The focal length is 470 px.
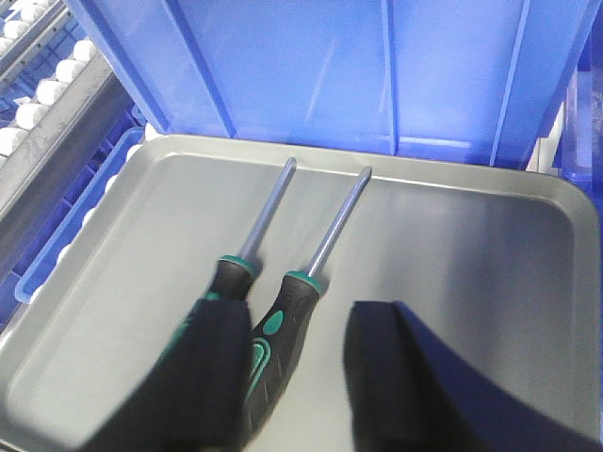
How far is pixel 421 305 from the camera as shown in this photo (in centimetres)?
28.5

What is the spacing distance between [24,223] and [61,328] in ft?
0.403

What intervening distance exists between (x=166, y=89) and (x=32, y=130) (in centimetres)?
18.2

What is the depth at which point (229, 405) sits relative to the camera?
0.071m

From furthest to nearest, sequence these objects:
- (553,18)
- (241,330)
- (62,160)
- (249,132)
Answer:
(62,160), (249,132), (553,18), (241,330)

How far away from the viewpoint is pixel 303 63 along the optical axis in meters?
0.304

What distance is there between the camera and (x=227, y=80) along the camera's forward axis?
1.121 ft

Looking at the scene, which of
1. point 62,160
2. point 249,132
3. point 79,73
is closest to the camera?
point 249,132

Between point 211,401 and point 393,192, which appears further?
point 393,192

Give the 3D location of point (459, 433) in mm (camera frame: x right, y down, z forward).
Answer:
(21, 30, 63)

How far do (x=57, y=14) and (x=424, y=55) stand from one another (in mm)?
590

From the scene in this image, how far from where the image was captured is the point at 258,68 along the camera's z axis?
1.053ft

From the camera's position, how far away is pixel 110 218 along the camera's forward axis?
374 mm

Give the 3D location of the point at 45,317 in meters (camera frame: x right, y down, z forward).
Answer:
(-0.179, 0.076, 0.331)

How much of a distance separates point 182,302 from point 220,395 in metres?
0.260

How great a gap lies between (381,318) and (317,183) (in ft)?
0.848

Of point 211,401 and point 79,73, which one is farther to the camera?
point 79,73

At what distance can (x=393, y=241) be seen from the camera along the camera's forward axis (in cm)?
31.3

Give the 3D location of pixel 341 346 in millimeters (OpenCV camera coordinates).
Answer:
(25, 82, 283)

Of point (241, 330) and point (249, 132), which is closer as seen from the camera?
point (241, 330)

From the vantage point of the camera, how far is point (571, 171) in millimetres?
305

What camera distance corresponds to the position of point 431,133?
32.0 cm

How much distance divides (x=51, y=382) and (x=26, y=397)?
0.71 inches
